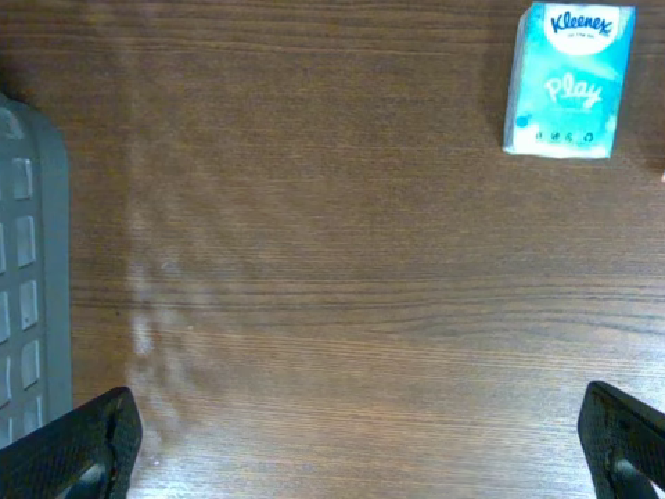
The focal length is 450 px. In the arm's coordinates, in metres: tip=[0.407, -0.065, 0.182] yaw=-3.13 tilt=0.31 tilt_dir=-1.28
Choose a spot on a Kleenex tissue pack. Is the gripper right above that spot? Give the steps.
Kleenex tissue pack: pixel (575, 35)
Where the gripper would land: (387, 256)
Error right in the image ≈ 0.093 m
Error up in the image ≈ 0.122 m
Image right, in the arm's axes = (cos(yaw), sin(yaw)) = (cos(-3.13), sin(-3.13)) = (-1.000, -0.012)
Image up, in the arm's axes = (-sin(yaw), cos(yaw)) = (0.012, -1.000)
Move = error right × image right + error up × image up = 0.093 × (-1.000, -0.012) + 0.122 × (0.012, -1.000) = (-0.092, -0.123) m
New position = tip + move = (0.407, -0.065) + (-0.092, -0.123) = (0.315, -0.188) m
Distance to move = √((-0.092)² + (-0.123)²) = 0.154 m
Lined up (within 0.02 m)? 0.154 ≥ 0.02, so no
